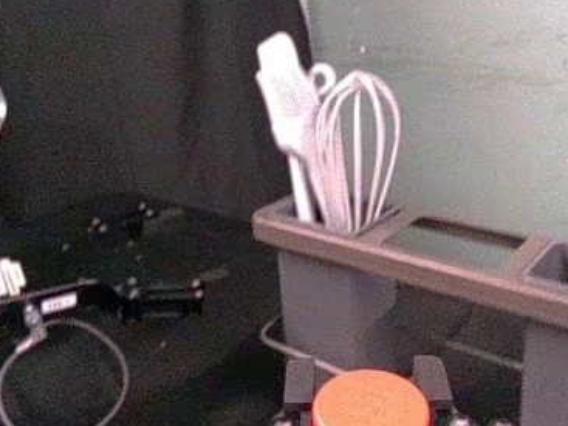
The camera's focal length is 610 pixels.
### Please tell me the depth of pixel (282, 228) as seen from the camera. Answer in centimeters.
The range from the camera to pixel (282, 228) is 34.5 cm.

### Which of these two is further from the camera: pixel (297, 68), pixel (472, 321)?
Of pixel (297, 68) and pixel (472, 321), the more distant from the viewpoint is pixel (472, 321).

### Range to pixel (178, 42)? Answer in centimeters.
Measured from the camera, pixel (178, 42) is 90.3 cm away.

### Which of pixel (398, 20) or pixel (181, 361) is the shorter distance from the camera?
Depth-wise, of pixel (398, 20) and pixel (181, 361), the nearer is pixel (181, 361).

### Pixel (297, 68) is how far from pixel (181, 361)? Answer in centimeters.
Pixel (297, 68) lies at a distance from pixel (181, 361) of about 27.9 cm.

